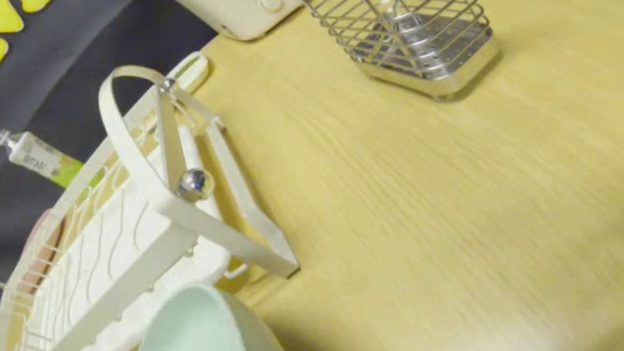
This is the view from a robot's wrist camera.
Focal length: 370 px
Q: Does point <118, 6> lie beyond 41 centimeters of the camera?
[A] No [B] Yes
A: B
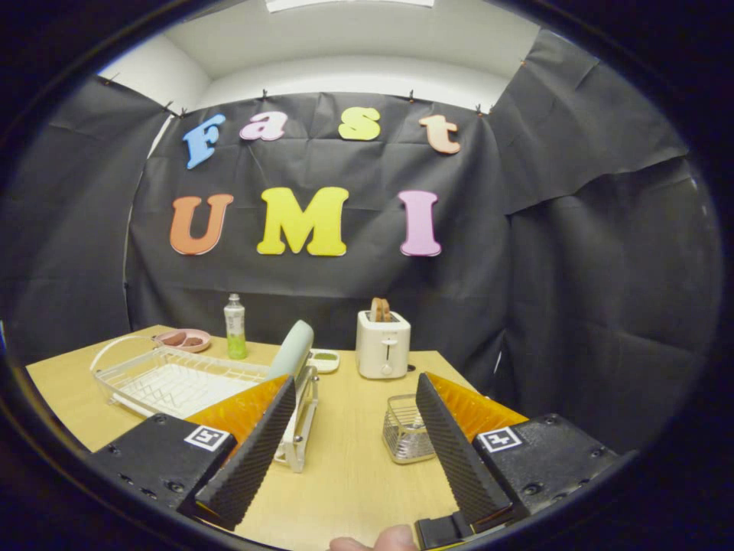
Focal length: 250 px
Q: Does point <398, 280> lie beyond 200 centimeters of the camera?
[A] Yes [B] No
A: B
